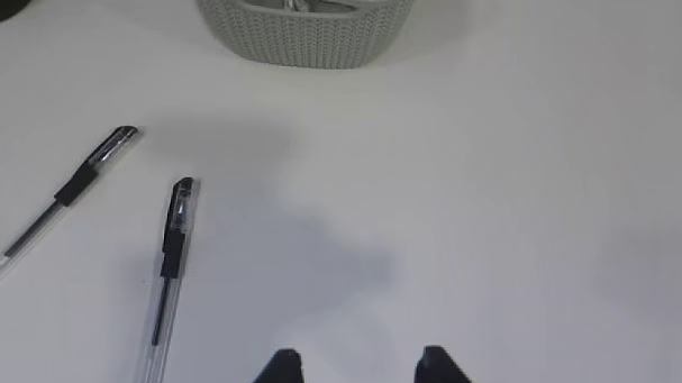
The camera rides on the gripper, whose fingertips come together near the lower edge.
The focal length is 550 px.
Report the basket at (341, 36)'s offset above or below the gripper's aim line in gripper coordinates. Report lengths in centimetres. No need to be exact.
5 cm up
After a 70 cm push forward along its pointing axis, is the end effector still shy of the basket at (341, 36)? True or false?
false
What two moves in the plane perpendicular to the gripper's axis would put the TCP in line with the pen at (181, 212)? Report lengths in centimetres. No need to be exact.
11 cm left / 5 cm down
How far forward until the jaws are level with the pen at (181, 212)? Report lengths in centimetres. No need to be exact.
roughly 24 cm
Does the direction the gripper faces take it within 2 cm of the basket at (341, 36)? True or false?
false
